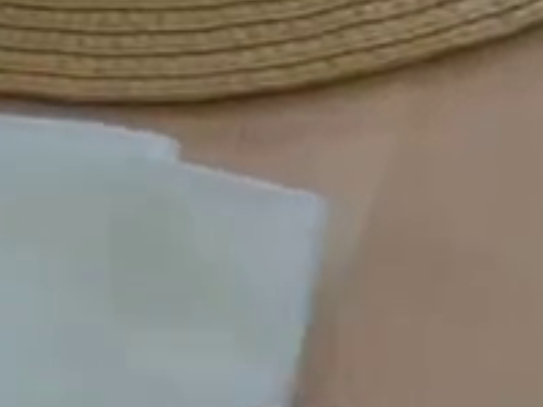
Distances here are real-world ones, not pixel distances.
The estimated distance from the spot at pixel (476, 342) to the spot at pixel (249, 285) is 4.1 centimetres.
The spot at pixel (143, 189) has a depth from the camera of 17.1 centimetres.
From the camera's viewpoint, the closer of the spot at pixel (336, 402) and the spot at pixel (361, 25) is the spot at pixel (336, 402).
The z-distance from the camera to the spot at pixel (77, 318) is 16.2 centimetres.
